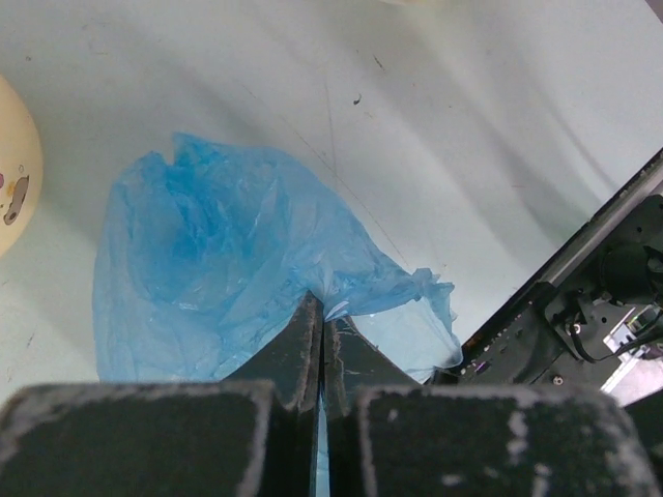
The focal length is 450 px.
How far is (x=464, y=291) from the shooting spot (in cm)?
44.3

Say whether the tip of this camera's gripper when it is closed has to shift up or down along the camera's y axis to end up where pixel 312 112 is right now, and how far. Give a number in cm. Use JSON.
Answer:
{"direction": "up", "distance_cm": 14.9}

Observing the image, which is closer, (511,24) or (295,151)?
(295,151)

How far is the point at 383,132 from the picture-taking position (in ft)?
1.446

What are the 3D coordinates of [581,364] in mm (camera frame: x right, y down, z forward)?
(257, 120, 455)

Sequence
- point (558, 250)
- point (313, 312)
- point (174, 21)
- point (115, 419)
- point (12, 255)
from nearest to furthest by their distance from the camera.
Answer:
point (115, 419)
point (313, 312)
point (12, 255)
point (174, 21)
point (558, 250)

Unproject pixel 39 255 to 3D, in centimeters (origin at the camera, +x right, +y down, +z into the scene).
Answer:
(-24.7, 0.6, 37.2)

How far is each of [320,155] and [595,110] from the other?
0.315m

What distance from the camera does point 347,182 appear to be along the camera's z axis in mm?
429

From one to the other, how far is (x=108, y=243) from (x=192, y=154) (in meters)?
0.105

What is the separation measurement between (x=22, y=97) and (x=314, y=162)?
259mm

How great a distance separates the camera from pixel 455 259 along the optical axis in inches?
17.47

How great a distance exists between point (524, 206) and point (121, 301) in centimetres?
39.8

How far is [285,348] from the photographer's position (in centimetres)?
9.6

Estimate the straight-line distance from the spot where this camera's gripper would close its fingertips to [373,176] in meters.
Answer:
0.302

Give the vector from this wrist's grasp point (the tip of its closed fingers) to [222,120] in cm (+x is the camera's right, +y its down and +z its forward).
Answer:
(-9.9, -13.7, 26.2)

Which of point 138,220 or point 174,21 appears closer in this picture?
point 138,220

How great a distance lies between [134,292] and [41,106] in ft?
0.599

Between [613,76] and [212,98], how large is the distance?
0.439m

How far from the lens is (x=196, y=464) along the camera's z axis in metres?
0.030

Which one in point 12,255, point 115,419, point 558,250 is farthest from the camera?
point 558,250

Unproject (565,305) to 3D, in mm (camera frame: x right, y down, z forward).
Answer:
(237, 59, 452)

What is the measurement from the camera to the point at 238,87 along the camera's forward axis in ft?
1.366

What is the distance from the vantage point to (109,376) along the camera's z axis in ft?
1.215

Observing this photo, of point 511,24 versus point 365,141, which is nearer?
point 365,141

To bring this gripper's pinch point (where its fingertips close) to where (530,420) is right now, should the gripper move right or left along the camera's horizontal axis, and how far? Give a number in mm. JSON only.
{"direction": "right", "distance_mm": 17}

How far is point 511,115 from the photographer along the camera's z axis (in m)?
0.469
